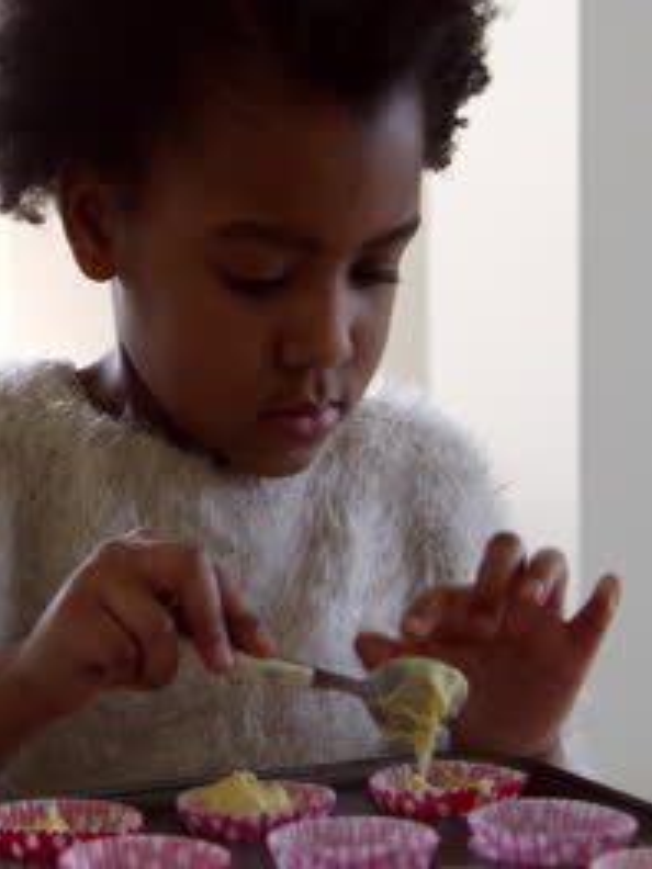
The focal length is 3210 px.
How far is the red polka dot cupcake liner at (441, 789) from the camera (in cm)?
147.3
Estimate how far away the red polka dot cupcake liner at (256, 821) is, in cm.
145.0
